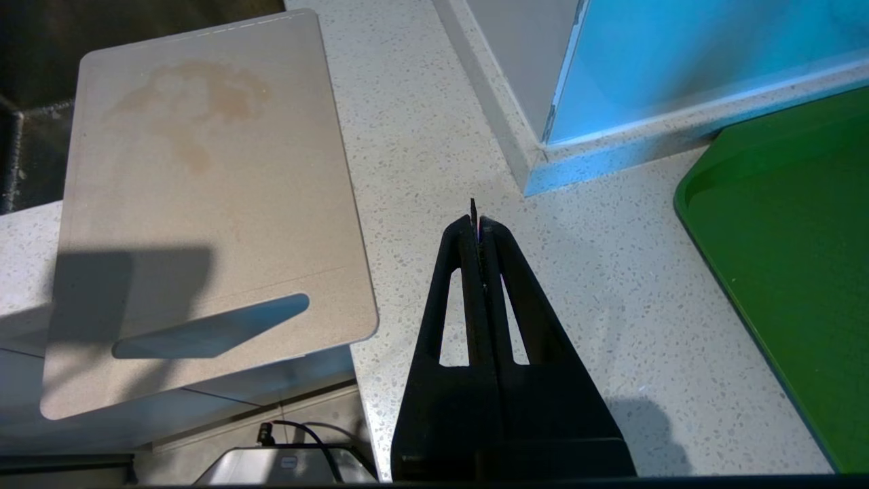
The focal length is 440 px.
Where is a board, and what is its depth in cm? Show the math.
Position in the image: (204, 204)
Edges: (59, 238), (349, 179)
Apparent size = sqrt((349 - 59)^2 + (238 - 179)^2) = 296 px
Physical size: about 25.8 cm
Depth = focal length * physical size / apparent size = 440 * 25.8 / 296 = 38.4 cm
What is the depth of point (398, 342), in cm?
33.2
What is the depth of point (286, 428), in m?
1.084
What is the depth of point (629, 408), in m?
0.307
